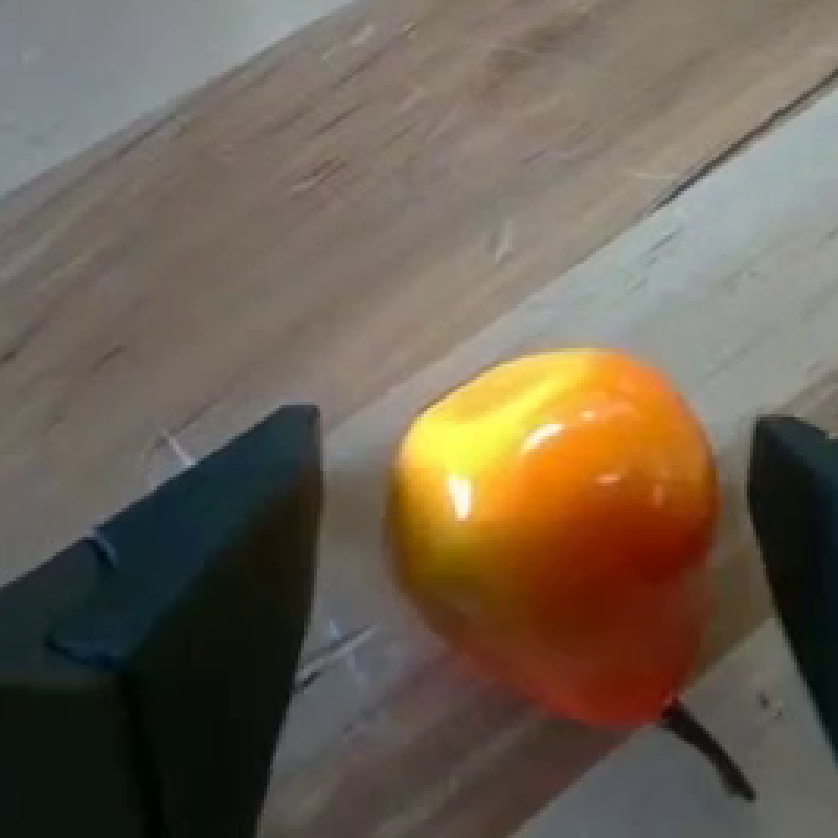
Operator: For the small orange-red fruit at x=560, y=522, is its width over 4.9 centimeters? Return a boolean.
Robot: False
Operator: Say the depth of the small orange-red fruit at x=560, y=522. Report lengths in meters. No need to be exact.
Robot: Depth: 0.09 meters.
